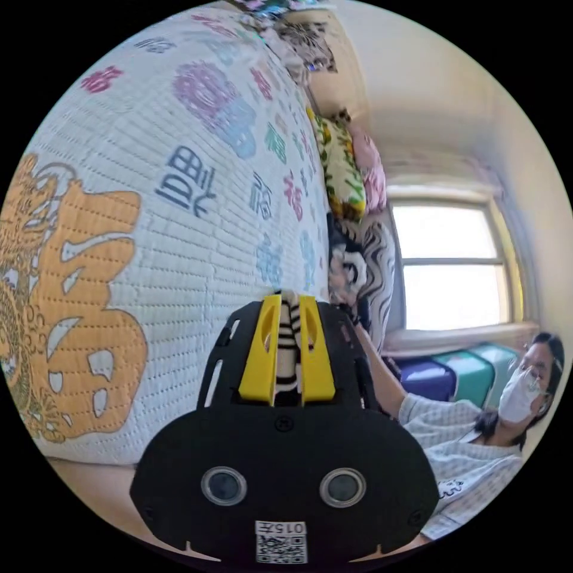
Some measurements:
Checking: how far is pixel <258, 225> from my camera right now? Roughly 8 inches.
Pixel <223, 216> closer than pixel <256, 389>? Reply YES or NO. NO.
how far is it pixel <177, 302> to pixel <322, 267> Roughly 19 inches.
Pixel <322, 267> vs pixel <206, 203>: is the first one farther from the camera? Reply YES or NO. YES.
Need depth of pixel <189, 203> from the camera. Roughly 4 inches.
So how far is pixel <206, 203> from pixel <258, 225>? Roughly 3 inches.
